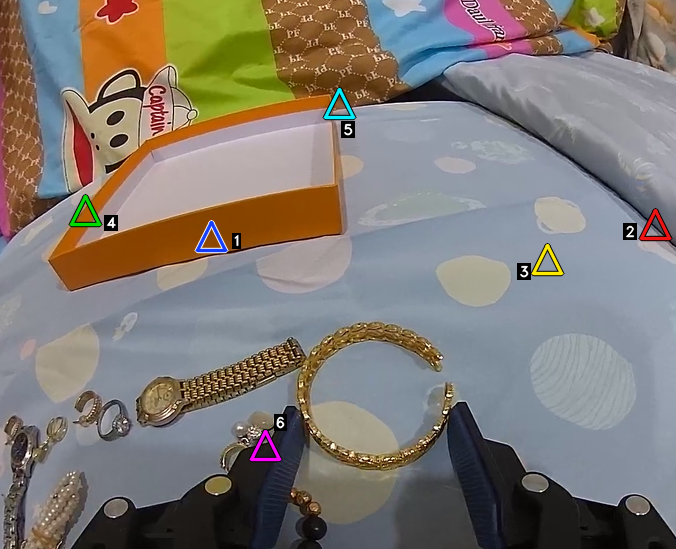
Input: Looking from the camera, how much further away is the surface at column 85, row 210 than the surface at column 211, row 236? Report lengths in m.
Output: 0.041 m.
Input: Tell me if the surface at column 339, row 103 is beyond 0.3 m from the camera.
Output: Yes.
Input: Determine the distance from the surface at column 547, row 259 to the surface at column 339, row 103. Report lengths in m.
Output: 0.370 m.
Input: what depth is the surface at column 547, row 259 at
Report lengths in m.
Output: 0.167 m.
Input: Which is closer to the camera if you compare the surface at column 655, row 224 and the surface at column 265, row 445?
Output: The surface at column 265, row 445.
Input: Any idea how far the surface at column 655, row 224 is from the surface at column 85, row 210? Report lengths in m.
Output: 0.426 m.
